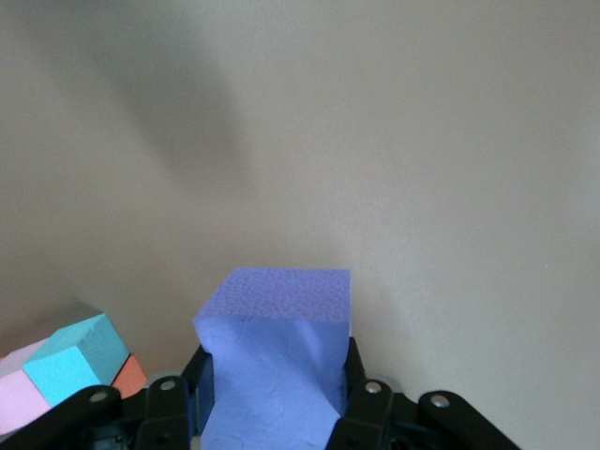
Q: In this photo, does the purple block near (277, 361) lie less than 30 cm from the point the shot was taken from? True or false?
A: True.
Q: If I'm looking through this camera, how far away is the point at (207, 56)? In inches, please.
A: It's 13.1 in away.
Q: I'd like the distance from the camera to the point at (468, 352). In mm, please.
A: Its depth is about 453 mm.
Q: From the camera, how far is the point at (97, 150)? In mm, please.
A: The depth is 349 mm.
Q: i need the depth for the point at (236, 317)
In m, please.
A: Looks like 0.132 m.
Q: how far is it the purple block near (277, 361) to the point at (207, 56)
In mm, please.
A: Somewhere around 297 mm.
